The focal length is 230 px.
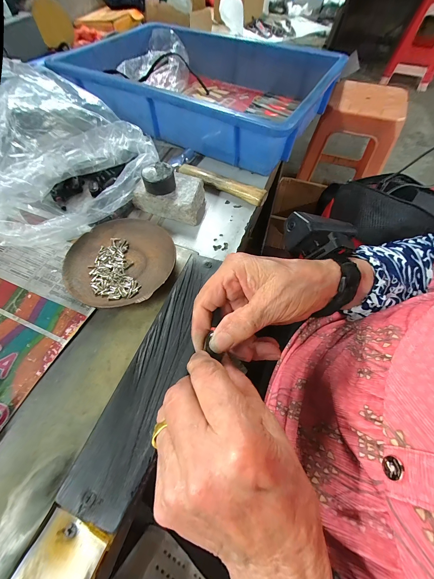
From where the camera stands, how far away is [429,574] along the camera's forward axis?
11.2 cm

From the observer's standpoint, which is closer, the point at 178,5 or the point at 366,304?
the point at 366,304

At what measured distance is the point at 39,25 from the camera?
1.500 ft

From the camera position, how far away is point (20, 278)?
0.842ft

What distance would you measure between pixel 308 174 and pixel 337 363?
1.217 metres

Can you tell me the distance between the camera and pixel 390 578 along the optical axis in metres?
0.122

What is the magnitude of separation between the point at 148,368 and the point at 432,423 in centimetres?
19.6

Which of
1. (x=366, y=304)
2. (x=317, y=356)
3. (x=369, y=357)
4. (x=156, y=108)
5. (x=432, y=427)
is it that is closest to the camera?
(x=432, y=427)

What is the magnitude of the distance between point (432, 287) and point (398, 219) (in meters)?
0.223

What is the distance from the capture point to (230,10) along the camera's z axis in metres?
0.580

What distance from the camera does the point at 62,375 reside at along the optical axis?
205 millimetres

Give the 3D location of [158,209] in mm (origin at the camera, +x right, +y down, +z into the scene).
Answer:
(-74, -101, 298)

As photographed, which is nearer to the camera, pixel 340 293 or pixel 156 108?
pixel 340 293

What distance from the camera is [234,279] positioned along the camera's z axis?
177mm

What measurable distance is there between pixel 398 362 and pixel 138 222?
0.281 meters

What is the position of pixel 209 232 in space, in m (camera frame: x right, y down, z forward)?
(-0.010, -0.071, 0.295)

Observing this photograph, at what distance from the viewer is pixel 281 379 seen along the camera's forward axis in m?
0.272

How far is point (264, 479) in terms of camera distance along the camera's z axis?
101mm

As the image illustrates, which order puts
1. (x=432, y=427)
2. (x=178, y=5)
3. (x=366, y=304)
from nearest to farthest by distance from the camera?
(x=432, y=427) → (x=366, y=304) → (x=178, y=5)

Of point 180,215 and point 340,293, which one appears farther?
point 180,215

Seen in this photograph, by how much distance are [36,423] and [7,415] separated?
0.088 ft

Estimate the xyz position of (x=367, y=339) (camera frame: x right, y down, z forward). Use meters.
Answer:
(0.130, 0.043, 0.202)

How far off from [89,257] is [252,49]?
50.6 centimetres
